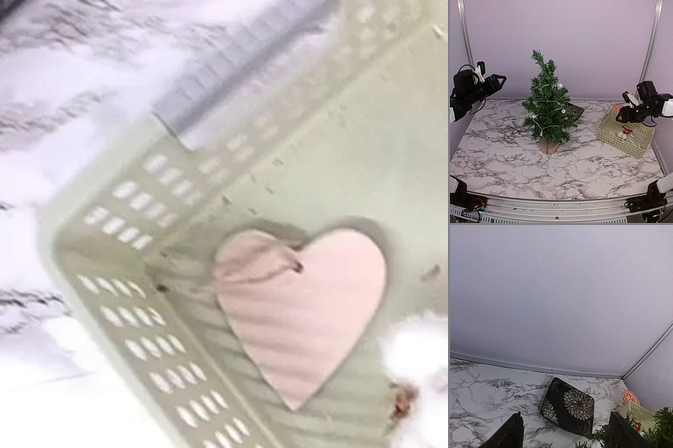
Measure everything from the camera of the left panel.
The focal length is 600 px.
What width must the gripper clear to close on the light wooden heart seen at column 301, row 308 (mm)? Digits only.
70

